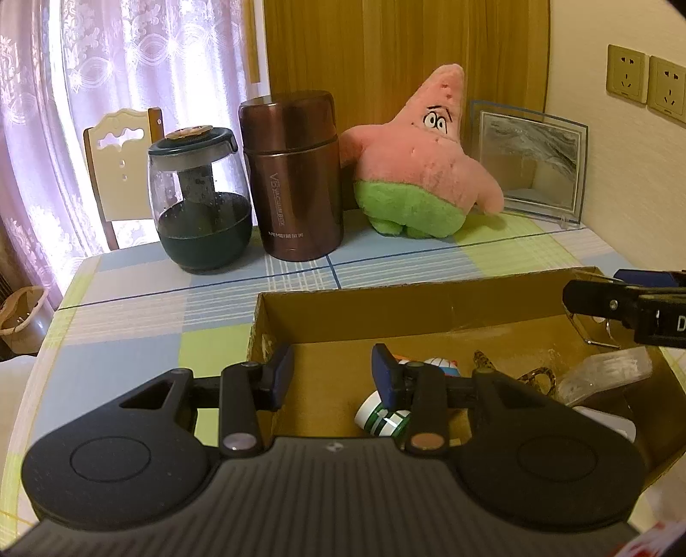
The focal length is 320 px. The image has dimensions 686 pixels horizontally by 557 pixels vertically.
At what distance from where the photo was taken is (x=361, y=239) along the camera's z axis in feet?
1.379

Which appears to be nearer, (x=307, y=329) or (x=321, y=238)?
(x=307, y=329)

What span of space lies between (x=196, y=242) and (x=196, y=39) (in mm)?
1045

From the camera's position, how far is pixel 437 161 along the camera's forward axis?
33.7cm

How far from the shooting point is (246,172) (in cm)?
36.4

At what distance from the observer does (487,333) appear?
276 millimetres

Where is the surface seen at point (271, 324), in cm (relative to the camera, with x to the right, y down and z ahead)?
(-5.2, 4.4, 26.4)

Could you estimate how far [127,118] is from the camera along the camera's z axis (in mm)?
768

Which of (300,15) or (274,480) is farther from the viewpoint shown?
(300,15)

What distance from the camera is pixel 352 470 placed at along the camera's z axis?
5.2 cm

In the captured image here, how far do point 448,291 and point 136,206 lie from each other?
104.3 centimetres

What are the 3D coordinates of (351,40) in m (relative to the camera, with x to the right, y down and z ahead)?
(0.024, -0.304, 0.340)

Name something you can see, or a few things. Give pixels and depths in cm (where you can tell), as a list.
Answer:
- pink star plush [425,167]: 33.9 cm
- open cardboard box [386,300]: 25.6 cm
- glass teapot [200,210]
- brown vacuum flask [296,180]: 33.7 cm
- chair [120,159]: 84.0 cm

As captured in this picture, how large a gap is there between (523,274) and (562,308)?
0.300ft

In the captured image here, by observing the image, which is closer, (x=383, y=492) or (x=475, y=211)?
(x=383, y=492)

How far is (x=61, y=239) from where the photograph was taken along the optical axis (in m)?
1.090

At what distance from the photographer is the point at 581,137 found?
1.227 ft

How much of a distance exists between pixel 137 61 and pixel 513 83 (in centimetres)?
119.1
